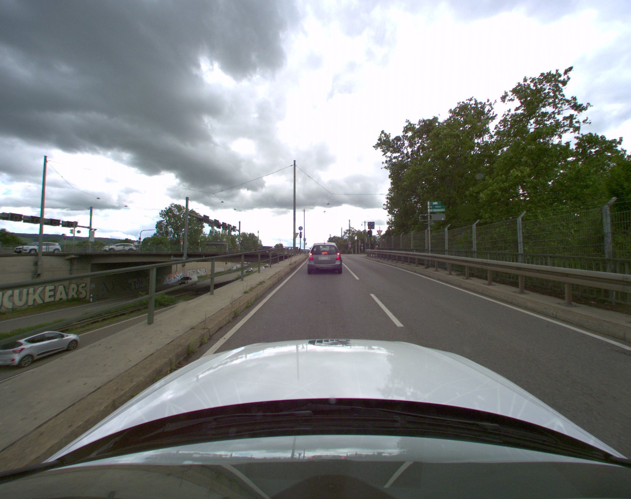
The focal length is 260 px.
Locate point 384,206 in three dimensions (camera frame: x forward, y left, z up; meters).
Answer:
(32.06, -8.79, 5.36)

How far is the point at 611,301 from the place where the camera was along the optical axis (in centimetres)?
535

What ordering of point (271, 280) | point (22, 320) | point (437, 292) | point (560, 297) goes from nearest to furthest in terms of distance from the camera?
point (560, 297) < point (437, 292) < point (271, 280) < point (22, 320)

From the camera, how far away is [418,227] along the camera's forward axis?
20.2 metres

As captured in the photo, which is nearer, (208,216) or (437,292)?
(437,292)

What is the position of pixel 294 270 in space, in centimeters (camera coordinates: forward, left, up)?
(1480, 114, -114)

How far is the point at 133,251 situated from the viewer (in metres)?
45.7

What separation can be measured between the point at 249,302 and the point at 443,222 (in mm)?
15500

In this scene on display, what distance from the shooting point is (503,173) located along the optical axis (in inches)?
505

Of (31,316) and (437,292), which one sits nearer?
(437,292)

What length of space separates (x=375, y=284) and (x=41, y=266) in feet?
139

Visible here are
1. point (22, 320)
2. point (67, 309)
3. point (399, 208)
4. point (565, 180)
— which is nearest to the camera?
point (565, 180)

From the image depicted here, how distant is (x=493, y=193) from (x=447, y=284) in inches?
253

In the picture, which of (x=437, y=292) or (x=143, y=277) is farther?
(x=143, y=277)

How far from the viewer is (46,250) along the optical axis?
35.7m

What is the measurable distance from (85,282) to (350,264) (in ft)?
135

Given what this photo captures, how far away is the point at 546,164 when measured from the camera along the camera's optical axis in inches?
501

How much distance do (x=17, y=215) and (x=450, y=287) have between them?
65.8 m

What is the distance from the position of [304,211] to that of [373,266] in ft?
170

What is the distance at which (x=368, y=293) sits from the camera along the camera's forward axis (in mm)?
7598

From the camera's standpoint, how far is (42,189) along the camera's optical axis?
32449 millimetres

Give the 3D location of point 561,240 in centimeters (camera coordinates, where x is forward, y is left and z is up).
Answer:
(652, -647, 23)

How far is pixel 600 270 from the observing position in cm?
535
